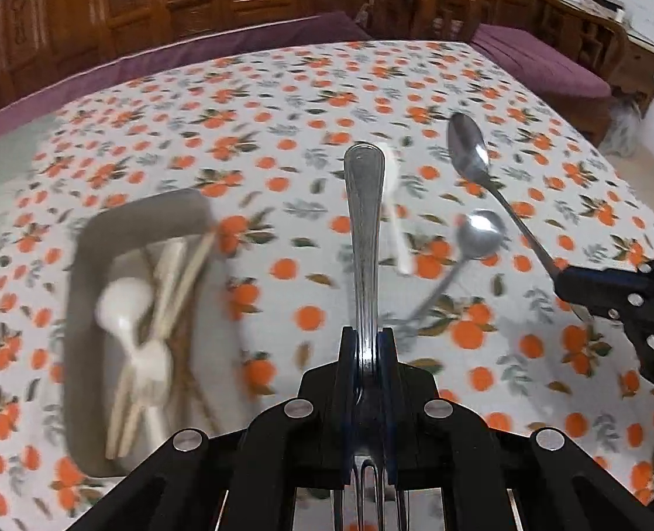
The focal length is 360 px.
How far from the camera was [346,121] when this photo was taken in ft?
1.379

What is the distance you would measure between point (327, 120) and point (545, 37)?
1.348m

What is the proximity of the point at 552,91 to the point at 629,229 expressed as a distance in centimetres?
71.1

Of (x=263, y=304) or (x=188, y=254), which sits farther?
(x=188, y=254)

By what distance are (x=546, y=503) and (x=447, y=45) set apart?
2.580ft

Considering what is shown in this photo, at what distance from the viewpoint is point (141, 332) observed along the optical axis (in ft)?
0.794

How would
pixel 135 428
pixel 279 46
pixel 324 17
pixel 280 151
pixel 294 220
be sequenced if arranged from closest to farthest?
pixel 135 428 → pixel 294 220 → pixel 280 151 → pixel 279 46 → pixel 324 17

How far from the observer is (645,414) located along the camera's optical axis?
193 mm

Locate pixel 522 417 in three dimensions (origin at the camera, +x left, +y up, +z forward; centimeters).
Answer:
(-13.5, -11.0, 21.2)

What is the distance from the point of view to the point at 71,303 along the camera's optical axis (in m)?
0.215

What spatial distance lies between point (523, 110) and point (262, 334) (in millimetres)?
498

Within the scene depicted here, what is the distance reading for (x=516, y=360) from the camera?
238 mm

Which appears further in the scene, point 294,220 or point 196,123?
point 196,123

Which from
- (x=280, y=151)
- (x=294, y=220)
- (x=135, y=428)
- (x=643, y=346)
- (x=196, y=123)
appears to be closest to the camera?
(x=643, y=346)

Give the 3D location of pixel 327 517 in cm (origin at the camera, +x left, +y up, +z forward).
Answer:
(0.4, -15.5, 18.2)

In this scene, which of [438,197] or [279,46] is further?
[279,46]

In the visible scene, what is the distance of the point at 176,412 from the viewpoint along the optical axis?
0.220 meters

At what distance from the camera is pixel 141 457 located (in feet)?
0.649

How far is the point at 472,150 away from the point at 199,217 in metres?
0.221

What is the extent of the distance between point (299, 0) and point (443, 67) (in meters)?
0.779

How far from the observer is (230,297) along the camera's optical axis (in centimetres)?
27.5

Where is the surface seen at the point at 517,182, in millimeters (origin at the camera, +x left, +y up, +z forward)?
(-212, 92, 355)

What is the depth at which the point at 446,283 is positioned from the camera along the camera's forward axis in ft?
0.921
